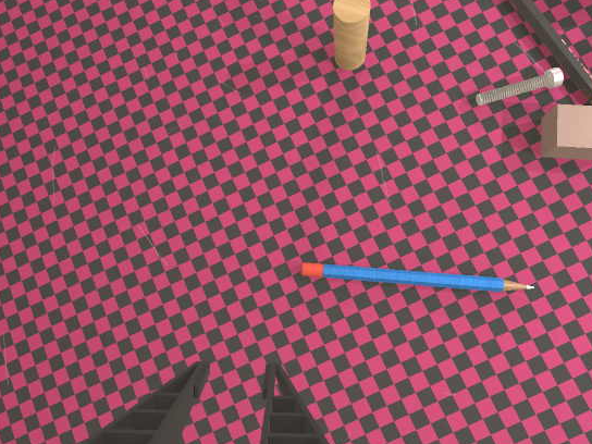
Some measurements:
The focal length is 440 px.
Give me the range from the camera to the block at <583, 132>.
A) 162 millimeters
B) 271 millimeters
B
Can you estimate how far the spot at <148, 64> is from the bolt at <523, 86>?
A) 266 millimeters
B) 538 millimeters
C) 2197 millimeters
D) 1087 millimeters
A
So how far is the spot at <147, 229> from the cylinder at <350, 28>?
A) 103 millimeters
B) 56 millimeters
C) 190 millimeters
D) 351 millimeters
C
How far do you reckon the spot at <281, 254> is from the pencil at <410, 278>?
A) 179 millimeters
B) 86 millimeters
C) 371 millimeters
B
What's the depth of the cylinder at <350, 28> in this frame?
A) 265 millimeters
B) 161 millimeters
A
